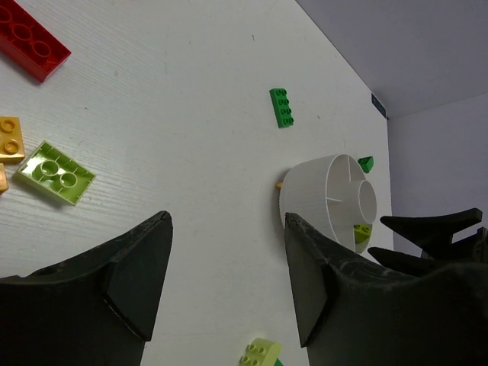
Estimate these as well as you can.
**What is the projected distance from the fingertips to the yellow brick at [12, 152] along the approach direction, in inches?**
2.9 in.

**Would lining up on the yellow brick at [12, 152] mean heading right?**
No.

